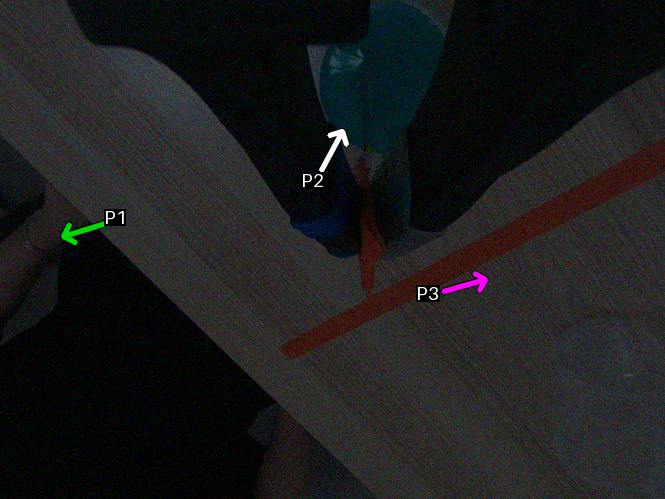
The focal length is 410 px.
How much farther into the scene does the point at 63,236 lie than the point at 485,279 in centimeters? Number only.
27.3
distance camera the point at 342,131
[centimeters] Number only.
25.8
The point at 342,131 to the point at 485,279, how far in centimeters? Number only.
16.1
